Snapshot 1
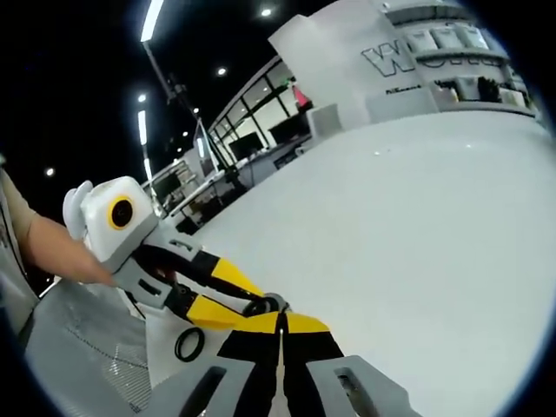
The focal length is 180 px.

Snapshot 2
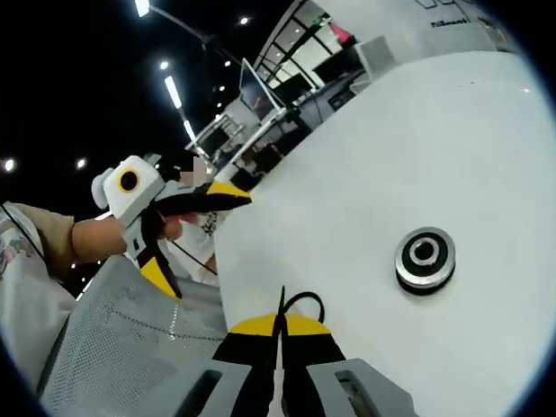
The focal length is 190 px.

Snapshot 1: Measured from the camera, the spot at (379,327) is 4 in away.
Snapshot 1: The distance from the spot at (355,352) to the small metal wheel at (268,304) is 3 in.
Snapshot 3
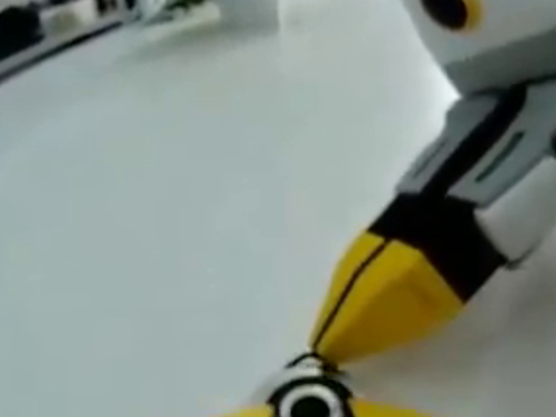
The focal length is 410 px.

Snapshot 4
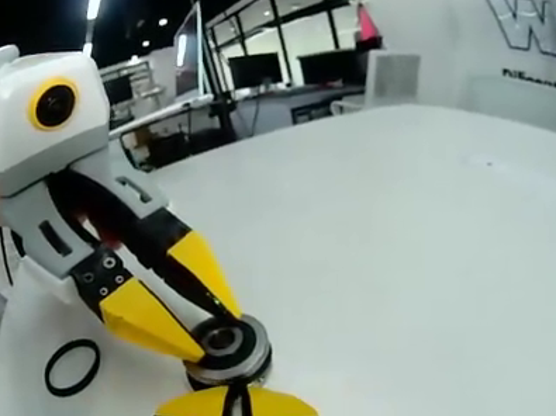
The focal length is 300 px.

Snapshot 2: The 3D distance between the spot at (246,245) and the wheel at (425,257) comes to 10 in.
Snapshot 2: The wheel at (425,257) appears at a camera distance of 3 in.
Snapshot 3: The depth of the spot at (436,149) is 7 in.
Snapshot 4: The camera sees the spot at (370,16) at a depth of 80 in.
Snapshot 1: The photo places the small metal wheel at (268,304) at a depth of 5 in.
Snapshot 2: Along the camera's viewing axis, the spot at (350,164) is 11 in out.
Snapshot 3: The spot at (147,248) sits 9 in from the camera.
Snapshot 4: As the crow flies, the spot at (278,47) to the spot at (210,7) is 45 in.
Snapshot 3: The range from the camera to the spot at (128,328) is 7 in.
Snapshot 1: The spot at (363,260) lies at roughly 6 in from the camera.
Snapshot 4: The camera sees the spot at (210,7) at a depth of 135 in.
